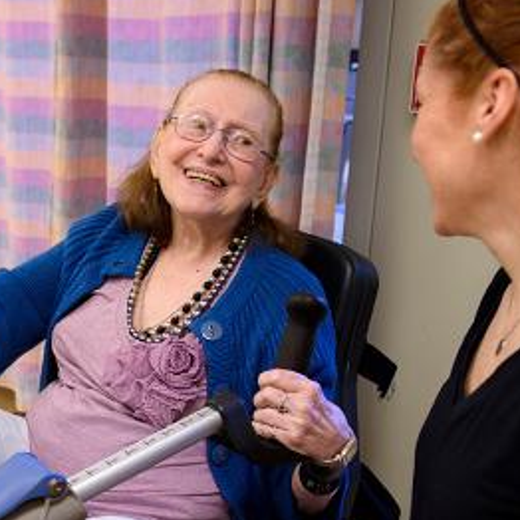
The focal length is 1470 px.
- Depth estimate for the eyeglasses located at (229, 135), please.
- About 188 centimeters
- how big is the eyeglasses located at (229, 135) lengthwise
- About 15 centimeters
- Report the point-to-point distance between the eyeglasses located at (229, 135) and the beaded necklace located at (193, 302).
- About 22 centimeters
